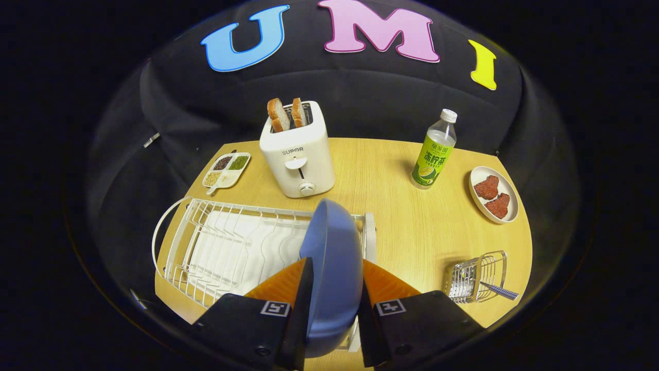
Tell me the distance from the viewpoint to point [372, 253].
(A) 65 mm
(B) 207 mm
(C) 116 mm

(B) 207 mm

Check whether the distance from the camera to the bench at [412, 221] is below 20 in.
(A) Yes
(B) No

(A) Yes

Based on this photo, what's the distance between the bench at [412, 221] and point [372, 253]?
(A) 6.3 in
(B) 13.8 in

(A) 6.3 in

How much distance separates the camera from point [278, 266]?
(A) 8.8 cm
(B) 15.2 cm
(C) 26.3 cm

(C) 26.3 cm

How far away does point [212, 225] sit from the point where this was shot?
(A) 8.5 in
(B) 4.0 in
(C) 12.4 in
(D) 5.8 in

(C) 12.4 in

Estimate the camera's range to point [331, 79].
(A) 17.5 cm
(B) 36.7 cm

(B) 36.7 cm

